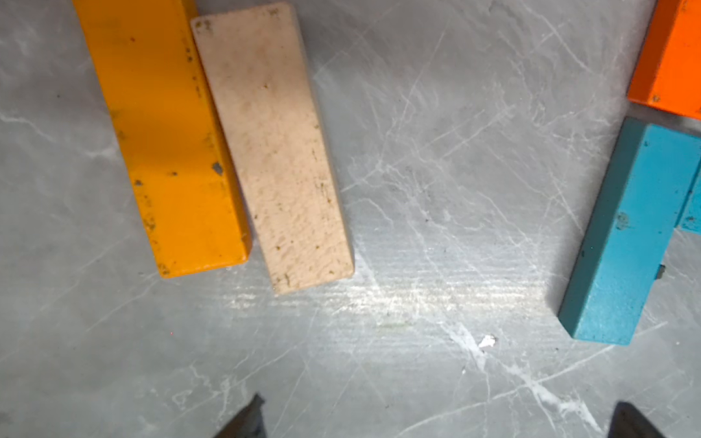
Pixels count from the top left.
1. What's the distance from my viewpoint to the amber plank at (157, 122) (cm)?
Roughly 14.6 centimetres.
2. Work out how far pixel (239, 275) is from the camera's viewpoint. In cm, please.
Roughly 18.0 centimetres.
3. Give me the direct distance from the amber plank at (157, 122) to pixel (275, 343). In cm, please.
Roughly 9.1 centimetres.
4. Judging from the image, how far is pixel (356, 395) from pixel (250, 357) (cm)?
Roughly 4.7 centimetres.
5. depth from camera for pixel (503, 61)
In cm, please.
Roughly 15.0 centimetres.
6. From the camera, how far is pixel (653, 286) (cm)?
Roughly 18.3 centimetres.
